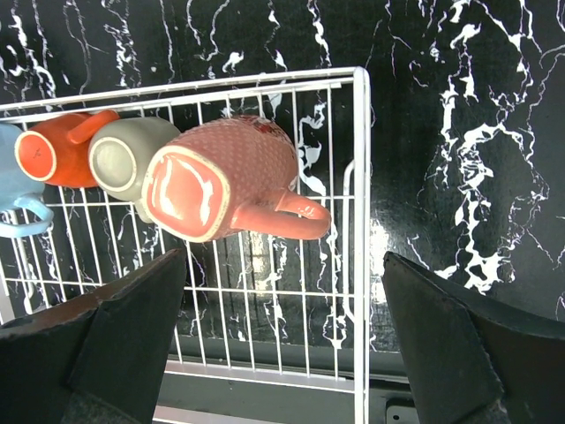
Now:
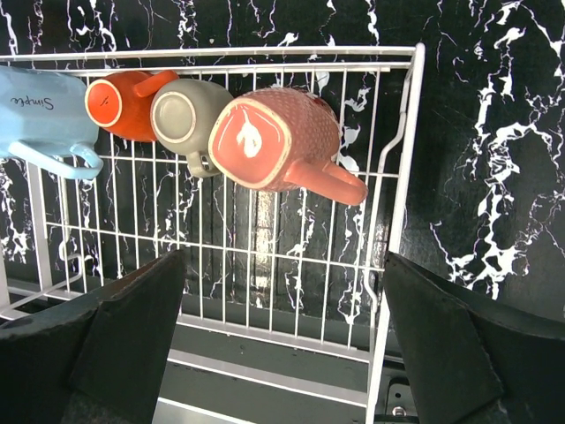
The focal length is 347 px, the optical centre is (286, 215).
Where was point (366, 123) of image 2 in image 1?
[327, 139]
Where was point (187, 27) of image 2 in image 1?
[126, 57]
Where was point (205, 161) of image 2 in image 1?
hidden
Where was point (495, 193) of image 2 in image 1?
[471, 200]
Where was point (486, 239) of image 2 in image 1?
[467, 249]
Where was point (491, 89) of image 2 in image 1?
[453, 92]
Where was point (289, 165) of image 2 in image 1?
[233, 212]
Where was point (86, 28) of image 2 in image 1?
[19, 68]
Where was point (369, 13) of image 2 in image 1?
[314, 24]
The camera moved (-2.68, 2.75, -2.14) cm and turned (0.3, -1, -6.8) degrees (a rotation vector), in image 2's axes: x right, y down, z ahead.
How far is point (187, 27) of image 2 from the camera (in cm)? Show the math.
Same point in image 1: (126, 57)
Lens distortion: small
With the camera's turn undone = (126, 57) rotated by (-0.3, 1, 6.8) degrees = (153, 43)
Shift in x = 153 − 187 = -34 px
Pixels from centre = 153 − 286 = -133 px
Depth = (focal length × move right − pixels from centre × move ahead) / shift = (347 × (-2.68) − (-133) × (-2.14)) / (-34) = (-929.96 − 284.62) / (-34) = -1214.58 / (-34) = 35.7 cm
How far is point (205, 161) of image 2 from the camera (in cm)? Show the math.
Same point in image 1: hidden, so can't triangulate
Estimated depth ≈ 29.2 cm
